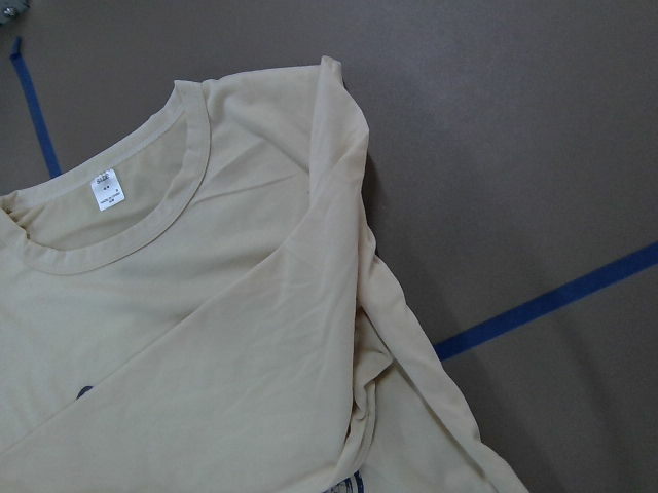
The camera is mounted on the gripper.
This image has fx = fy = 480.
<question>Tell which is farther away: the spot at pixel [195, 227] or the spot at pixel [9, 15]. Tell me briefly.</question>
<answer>The farther one is the spot at pixel [9, 15].</answer>
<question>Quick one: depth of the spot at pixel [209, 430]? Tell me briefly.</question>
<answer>293 millimetres.</answer>
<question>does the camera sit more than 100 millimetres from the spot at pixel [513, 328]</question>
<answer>yes</answer>
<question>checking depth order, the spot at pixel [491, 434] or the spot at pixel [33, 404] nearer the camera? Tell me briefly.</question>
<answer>The spot at pixel [491, 434] is closer.</answer>
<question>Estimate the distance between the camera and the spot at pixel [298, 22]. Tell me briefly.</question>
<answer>318 millimetres or so.</answer>
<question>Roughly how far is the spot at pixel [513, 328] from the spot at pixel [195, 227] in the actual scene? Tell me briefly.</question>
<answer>Straight line: 207 millimetres.</answer>
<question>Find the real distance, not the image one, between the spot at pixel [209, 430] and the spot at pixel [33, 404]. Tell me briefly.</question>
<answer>They're about 142 millimetres apart.</answer>
